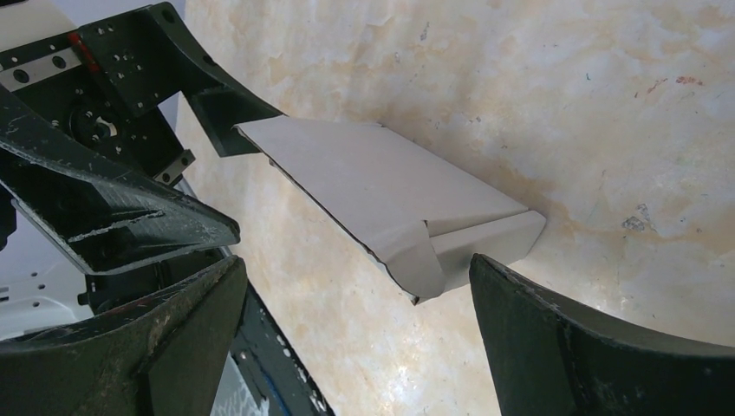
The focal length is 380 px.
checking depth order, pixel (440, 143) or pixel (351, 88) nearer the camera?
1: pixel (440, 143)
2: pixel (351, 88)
1
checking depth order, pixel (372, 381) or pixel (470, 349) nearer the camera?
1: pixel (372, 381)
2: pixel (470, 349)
2
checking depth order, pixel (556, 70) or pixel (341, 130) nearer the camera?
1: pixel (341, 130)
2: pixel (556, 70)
2
